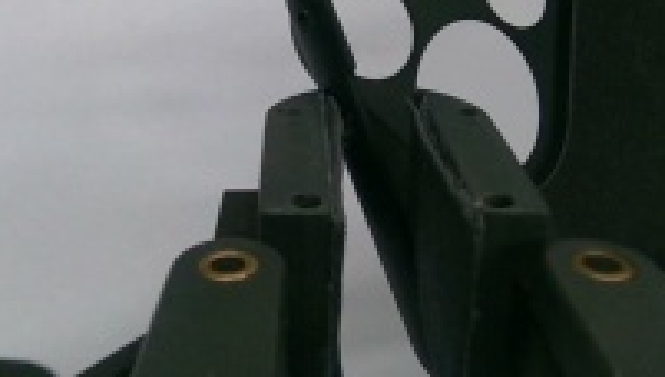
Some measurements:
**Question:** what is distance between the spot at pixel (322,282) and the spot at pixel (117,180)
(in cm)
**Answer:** roughly 13.5 cm

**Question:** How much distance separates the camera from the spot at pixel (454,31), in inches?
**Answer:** roughly 11.6 in

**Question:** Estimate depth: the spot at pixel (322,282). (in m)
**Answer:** roughly 0.079 m

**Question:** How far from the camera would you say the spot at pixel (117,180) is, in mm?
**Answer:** roughly 200 mm

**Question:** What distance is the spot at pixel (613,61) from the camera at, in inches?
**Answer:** roughly 5.9 in

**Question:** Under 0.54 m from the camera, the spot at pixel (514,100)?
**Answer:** yes

